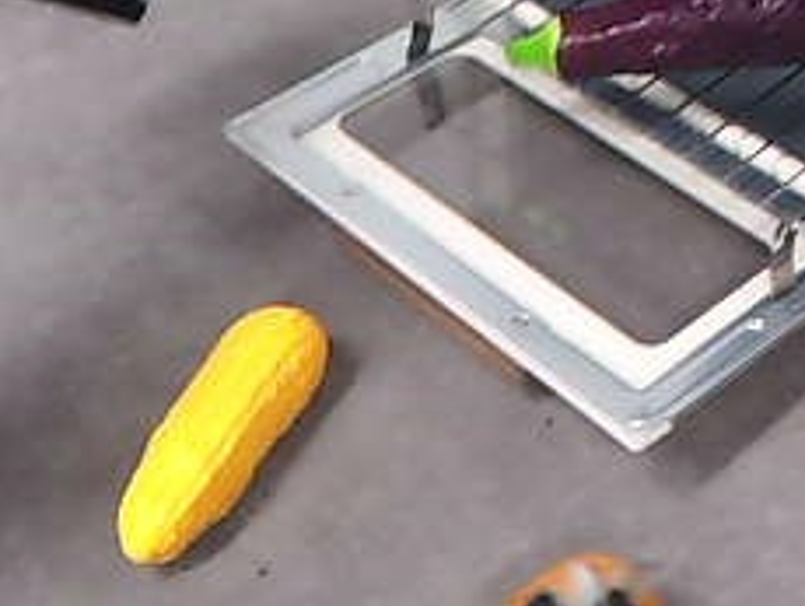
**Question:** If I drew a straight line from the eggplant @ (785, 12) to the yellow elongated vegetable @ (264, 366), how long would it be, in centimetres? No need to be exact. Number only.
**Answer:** 27

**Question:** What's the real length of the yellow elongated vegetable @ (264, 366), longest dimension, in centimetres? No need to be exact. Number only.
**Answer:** 13

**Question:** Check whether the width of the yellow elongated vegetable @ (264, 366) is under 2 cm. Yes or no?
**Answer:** no

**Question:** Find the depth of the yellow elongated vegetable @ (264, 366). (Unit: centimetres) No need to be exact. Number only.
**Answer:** 68

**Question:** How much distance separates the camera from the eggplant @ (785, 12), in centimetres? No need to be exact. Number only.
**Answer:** 69

